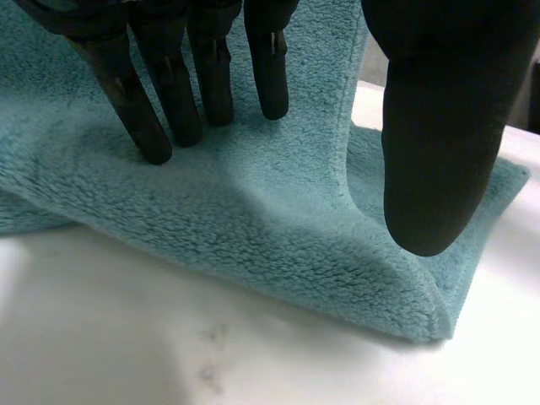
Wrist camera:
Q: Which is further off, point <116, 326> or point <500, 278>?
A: Point <500, 278>
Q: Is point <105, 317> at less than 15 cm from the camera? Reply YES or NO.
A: YES
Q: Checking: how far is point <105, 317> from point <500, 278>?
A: ~17.2 cm
